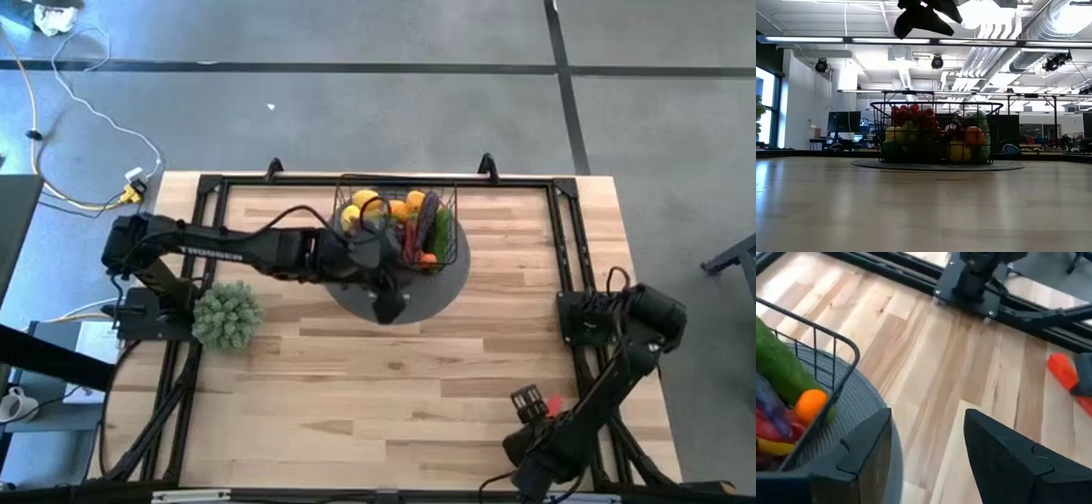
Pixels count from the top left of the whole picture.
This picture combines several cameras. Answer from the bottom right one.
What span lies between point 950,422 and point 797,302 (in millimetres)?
327

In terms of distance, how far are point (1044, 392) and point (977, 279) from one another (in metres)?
0.229

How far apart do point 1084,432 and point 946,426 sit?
8.92 inches

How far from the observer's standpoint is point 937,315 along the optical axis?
50.1cm

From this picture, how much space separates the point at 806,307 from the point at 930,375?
24.4cm

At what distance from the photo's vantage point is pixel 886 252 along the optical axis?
1.793ft

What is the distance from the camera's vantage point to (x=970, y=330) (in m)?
0.497

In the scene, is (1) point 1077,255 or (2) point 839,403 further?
(1) point 1077,255

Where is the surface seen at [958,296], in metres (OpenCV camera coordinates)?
(0.065, -0.156, 0.506)

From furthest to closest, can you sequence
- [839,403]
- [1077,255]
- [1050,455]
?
[1077,255] → [839,403] → [1050,455]

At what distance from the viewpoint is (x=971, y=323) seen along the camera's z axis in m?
0.509

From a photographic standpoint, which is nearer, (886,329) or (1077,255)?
(886,329)

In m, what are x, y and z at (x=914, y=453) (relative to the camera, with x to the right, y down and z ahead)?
(-0.013, 0.099, 0.349)

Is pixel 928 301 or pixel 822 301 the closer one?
pixel 822 301

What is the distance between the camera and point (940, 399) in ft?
1.321

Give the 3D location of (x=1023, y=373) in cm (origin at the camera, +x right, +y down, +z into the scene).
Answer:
(17.2, -0.9, 46.9)

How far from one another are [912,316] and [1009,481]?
1.438 feet

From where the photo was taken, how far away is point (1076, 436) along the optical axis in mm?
421

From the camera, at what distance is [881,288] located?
1.664 feet

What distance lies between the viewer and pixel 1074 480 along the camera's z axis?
54 mm

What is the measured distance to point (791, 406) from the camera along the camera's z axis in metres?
0.299

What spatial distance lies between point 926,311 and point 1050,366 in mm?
246

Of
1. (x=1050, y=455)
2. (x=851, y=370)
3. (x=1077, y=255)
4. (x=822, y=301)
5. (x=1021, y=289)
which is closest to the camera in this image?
(x=1050, y=455)
